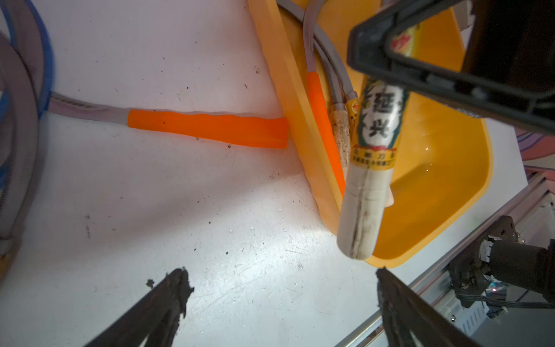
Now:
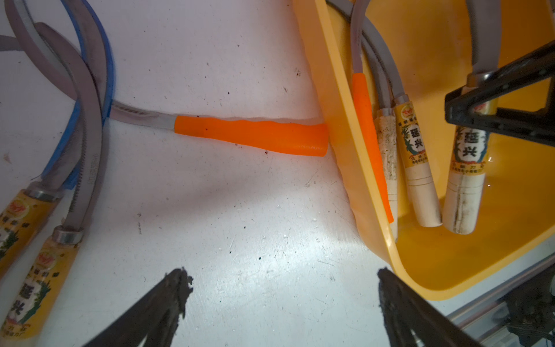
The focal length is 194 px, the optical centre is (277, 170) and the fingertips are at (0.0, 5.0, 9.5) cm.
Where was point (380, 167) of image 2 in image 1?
[336, 156]
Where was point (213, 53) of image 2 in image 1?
[170, 48]
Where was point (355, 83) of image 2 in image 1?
[309, 81]
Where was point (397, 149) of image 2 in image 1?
[350, 140]
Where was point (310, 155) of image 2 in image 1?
[272, 147]
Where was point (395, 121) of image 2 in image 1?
[347, 115]
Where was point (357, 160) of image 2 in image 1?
[314, 150]
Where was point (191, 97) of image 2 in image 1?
[146, 90]
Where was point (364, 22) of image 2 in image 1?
[315, 27]
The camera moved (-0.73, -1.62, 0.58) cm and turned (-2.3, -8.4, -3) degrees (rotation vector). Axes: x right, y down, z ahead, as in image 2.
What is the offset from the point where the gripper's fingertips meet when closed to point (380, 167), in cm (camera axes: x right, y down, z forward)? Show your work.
Same point in image 1: (336, 156)
Lens distortion: small, but non-square pixels can throw off triangulation
Depth by eye ≈ 19.4 cm
Right of the camera = (x - centre x) · depth / focal length = (380 - 277) · 19.4 / 194 = 10.3 cm
Down from the camera = (y - centre y) · depth / focal length = (167 - 170) · 19.4 / 194 = -0.3 cm
Offset = (right, down, depth) - fingertips = (10.3, -0.3, 19.4) - (0.0, 5.0, 9.5) = (10.3, -5.3, 9.9) cm
Between the fingers? no
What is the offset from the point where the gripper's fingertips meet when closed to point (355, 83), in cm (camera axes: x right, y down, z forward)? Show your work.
Same point in image 1: (309, 81)
Lens distortion: small, but non-square pixels can throw off triangulation
Depth by eye ≈ 20.7 cm
Right of the camera ≈ 8.3 cm
Down from the camera ≈ -8.7 cm
Offset = (right, down, depth) - fingertips = (8.3, -8.7, 20.7) - (0.0, 5.0, 9.5) = (8.3, -13.7, 11.2) cm
Between the fingers? no
